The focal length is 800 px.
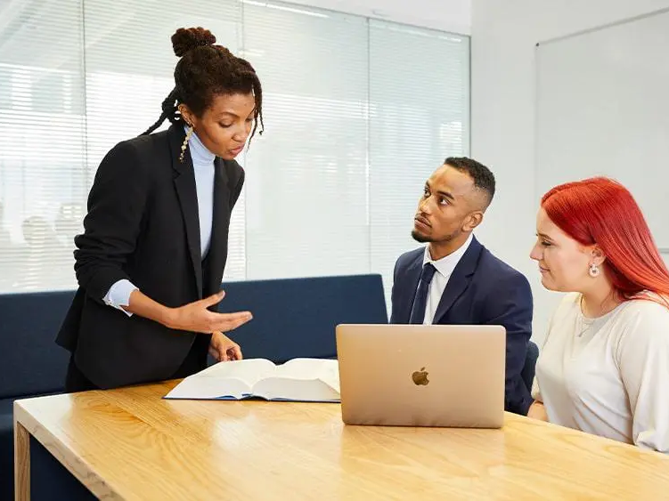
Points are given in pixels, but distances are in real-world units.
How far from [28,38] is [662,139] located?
11.1 ft

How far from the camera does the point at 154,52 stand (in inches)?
167

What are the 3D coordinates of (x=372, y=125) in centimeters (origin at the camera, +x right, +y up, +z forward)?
(25, 80, 512)

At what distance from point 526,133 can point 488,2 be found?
99 centimetres

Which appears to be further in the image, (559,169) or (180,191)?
(559,169)

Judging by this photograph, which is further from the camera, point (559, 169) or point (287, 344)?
point (559, 169)

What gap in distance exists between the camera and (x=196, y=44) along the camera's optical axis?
6.93 ft

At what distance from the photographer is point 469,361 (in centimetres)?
156

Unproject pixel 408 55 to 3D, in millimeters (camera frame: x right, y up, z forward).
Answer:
(489, 1291, 5266)

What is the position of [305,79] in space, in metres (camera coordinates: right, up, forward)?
(-0.17, 1.03, 4.80)

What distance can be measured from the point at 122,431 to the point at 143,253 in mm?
553

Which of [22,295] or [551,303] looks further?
[551,303]

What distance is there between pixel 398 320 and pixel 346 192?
2436 millimetres

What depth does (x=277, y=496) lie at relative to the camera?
1214mm

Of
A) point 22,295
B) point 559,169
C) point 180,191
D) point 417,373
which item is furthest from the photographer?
point 559,169

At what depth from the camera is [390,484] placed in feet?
4.18

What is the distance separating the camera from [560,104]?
4981 mm

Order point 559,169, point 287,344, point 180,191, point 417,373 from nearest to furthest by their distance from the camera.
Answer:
point 417,373, point 180,191, point 287,344, point 559,169

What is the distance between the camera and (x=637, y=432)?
170cm

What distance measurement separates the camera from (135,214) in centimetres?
196

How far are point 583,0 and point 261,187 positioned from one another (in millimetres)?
2264

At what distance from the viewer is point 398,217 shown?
17.3ft

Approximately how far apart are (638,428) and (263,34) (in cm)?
351
